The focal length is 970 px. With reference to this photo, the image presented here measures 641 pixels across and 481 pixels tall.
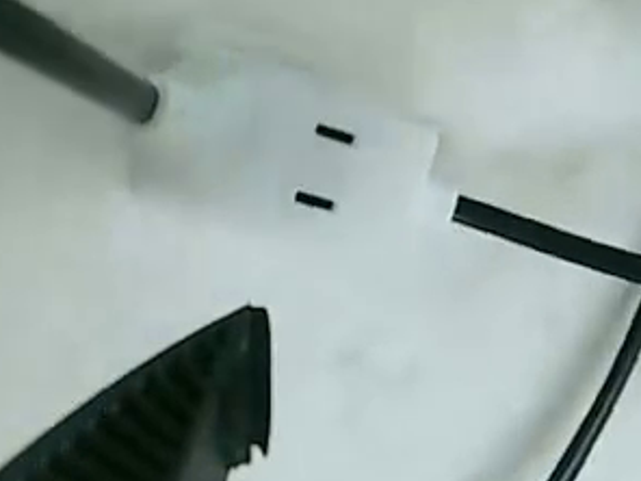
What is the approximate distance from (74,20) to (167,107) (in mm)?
22

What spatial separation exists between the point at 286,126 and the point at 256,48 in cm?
1.5

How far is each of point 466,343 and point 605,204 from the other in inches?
1.55

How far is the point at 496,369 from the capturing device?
0.20 m

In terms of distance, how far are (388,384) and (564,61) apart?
7.2 cm

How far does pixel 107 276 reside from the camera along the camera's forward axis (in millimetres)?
178

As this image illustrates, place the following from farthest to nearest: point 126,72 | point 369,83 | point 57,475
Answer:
point 369,83 > point 126,72 > point 57,475

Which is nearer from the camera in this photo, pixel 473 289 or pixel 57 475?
pixel 57 475

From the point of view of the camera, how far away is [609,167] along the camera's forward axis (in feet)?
0.64

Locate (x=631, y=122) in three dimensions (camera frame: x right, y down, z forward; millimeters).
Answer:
(62, -24, 194)

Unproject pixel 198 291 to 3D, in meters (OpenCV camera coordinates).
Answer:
(-0.023, 0.009, 0.182)

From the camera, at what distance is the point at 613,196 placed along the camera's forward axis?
0.641ft

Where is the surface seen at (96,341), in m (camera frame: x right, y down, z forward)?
(-0.041, 0.018, 0.180)

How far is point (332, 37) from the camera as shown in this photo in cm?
17.9

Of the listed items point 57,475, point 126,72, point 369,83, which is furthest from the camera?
point 369,83

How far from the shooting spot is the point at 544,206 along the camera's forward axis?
7.59 inches

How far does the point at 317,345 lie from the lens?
188mm

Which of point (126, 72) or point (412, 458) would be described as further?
point (412, 458)

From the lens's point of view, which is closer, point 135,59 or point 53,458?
point 53,458

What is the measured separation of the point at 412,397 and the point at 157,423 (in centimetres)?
9.7

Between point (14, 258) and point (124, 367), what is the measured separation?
2.8cm

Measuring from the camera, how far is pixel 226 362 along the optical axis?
0.12m

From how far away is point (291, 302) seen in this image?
0.19 m
